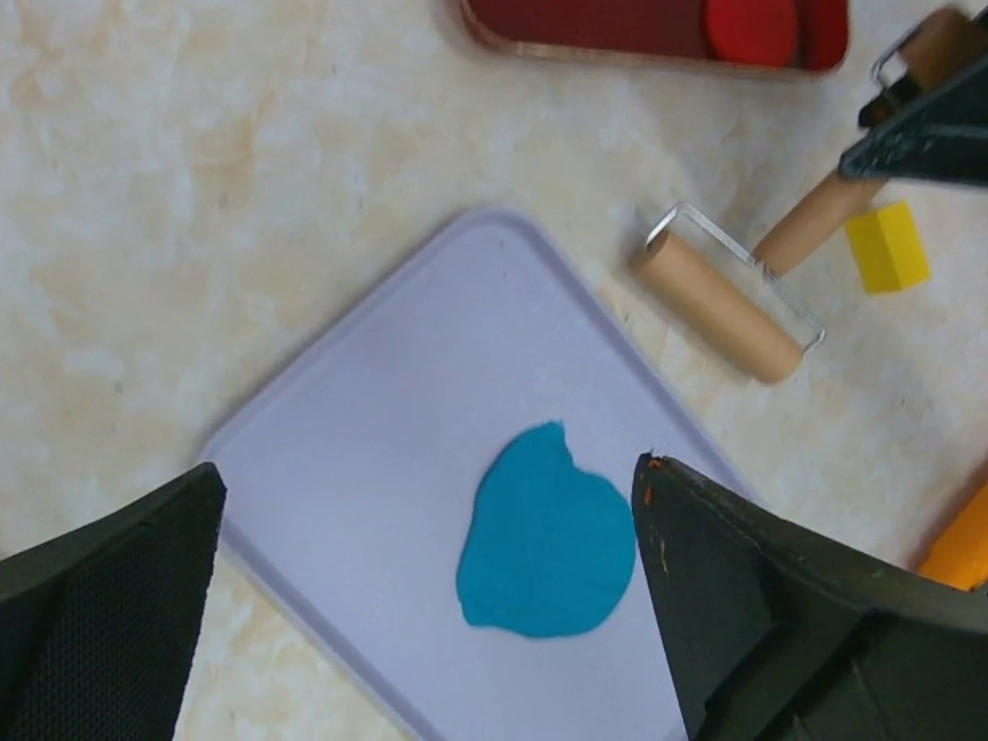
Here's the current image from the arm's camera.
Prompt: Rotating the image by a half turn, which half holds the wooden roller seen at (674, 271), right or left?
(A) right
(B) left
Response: (B) left

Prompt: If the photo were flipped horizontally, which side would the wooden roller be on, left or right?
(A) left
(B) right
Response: (A) left

